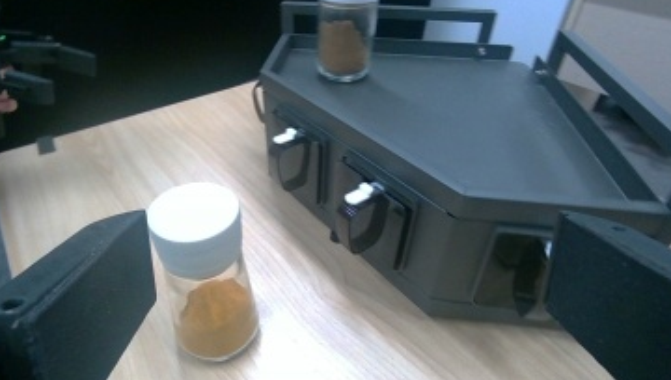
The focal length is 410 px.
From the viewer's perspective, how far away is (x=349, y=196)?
0.36 meters

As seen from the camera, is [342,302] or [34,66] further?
[34,66]

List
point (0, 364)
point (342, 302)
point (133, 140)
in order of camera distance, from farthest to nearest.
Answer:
point (133, 140), point (342, 302), point (0, 364)

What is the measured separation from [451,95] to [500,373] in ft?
0.98

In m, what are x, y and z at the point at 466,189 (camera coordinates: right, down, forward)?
(0.100, -0.001, 0.319)

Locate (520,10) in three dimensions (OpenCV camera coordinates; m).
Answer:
(0.756, -0.736, 1.713)

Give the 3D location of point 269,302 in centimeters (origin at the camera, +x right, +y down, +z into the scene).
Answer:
(-6.8, 11.5, 41.0)

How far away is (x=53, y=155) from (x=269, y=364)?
0.51m

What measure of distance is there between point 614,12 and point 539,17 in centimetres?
27.0

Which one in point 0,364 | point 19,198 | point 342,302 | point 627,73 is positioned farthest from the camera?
point 627,73

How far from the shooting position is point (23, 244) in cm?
45.6

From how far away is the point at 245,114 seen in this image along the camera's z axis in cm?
75.0

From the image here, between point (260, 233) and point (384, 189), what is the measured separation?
19.6cm

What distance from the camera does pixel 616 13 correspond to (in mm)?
1442

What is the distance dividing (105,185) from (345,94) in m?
0.36

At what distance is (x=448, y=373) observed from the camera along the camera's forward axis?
0.36 meters

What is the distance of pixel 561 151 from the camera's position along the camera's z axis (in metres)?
0.41

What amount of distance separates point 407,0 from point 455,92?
5.649 feet

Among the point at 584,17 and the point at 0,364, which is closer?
the point at 0,364

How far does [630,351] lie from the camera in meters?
0.08

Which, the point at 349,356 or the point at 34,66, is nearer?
the point at 349,356

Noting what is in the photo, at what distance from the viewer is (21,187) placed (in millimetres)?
546

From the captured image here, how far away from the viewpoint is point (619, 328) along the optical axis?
0.257 feet
